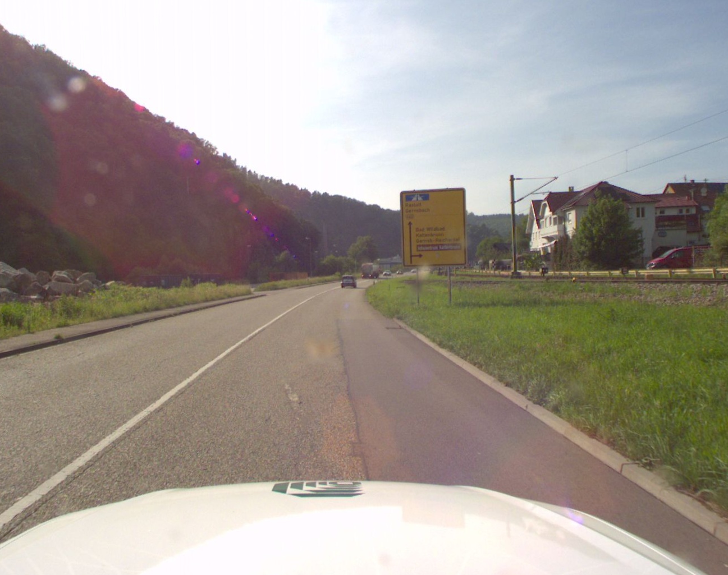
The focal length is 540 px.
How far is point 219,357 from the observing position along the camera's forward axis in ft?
34.2

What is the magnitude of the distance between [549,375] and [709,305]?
1043cm

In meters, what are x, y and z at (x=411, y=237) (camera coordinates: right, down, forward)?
(1.73, -2.00, 21.87)

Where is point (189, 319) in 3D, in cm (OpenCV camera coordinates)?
(-666, 118, 1992)

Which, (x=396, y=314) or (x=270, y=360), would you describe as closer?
(x=270, y=360)

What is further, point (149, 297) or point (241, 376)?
point (149, 297)

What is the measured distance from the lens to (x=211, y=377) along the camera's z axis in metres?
8.32

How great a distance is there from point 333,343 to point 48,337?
707 cm

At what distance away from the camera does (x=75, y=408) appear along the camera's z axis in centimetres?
622

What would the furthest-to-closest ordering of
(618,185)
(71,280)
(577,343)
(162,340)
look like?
1. (618,185)
2. (71,280)
3. (162,340)
4. (577,343)

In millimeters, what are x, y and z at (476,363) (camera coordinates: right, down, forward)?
(1756, 1213, 9081)

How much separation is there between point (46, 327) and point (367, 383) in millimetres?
11242

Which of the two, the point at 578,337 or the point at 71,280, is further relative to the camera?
the point at 71,280

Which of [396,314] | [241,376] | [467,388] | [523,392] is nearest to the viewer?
[523,392]

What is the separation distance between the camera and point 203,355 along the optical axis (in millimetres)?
10717

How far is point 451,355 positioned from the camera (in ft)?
34.0

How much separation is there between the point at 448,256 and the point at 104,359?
14.5m

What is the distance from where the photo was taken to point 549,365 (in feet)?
24.9

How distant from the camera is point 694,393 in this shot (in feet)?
17.6

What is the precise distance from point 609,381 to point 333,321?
44.6ft

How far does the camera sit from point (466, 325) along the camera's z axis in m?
13.2

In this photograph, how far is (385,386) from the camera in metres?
7.92

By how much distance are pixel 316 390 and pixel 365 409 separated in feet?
4.18
